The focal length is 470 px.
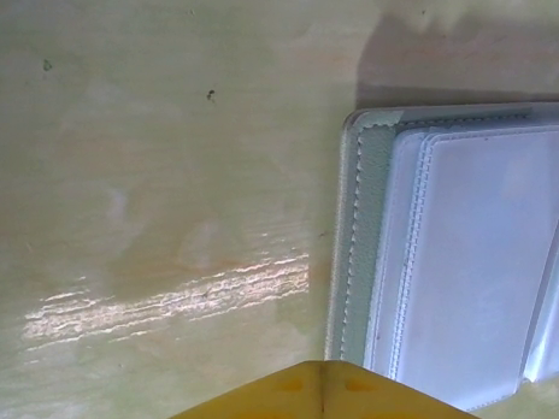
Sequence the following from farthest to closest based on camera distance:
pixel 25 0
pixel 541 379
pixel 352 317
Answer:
pixel 541 379 > pixel 352 317 > pixel 25 0

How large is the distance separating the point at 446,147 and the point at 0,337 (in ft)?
0.342

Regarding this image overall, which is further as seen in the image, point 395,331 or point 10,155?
point 395,331

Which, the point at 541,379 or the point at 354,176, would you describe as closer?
the point at 354,176

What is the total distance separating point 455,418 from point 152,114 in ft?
0.245

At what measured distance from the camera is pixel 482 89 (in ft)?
0.385

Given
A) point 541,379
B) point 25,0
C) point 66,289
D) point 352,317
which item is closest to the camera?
point 25,0

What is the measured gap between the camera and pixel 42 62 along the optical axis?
8.4 centimetres

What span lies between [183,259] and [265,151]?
0.099 ft

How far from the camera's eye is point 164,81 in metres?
0.092

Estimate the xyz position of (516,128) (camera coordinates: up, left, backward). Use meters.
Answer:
(0.021, -0.060, -0.115)

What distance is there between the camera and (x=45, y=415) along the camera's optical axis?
0.360ft

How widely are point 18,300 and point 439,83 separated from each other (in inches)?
4.09

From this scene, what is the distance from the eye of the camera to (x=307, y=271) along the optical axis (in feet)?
0.393

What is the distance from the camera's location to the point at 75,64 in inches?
3.37

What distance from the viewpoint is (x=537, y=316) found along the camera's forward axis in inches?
5.83

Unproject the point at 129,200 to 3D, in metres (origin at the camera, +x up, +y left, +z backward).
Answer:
(0.002, 0.030, -0.098)

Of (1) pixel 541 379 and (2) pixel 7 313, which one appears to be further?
(1) pixel 541 379

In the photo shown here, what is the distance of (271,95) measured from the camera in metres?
0.100

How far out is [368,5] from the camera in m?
0.099

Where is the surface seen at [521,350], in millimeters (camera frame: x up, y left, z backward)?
(-47, -81, -151)

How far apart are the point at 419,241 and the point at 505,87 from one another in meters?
0.047

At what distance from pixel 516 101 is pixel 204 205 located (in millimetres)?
87
